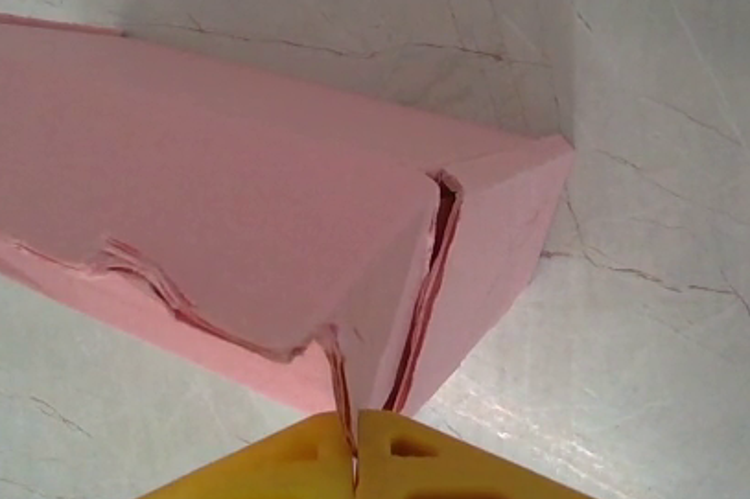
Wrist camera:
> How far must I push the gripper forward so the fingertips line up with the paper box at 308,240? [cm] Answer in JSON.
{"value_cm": 0.8}
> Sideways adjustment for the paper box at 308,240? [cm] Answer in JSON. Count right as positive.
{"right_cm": -0.6}
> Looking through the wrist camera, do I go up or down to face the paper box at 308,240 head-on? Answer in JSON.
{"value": "up"}
